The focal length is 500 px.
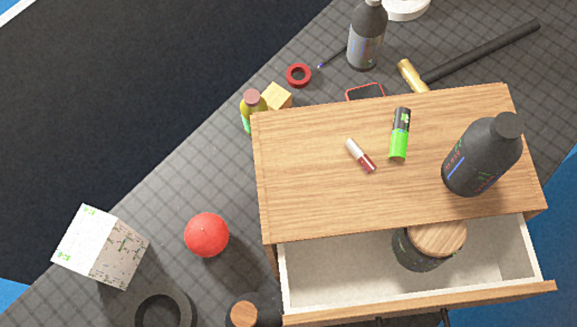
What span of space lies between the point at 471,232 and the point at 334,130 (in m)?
0.271

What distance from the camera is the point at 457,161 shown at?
1.880 ft

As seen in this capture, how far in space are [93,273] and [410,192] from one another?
472mm

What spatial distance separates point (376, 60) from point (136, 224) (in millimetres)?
565

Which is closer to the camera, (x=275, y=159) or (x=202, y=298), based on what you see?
(x=275, y=159)

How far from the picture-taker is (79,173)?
4.590ft

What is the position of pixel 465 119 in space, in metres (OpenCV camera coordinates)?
(0.235, -0.058, 0.664)

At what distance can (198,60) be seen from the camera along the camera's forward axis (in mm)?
1488

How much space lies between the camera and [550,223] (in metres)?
1.237

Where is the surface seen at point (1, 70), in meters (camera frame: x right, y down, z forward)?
(-0.557, -0.180, 0.968)

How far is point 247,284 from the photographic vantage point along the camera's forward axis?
88.5 centimetres

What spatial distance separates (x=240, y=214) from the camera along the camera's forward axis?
92.9 centimetres

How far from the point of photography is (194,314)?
847 mm

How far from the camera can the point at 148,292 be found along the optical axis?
83.7 centimetres

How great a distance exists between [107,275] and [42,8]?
528 millimetres
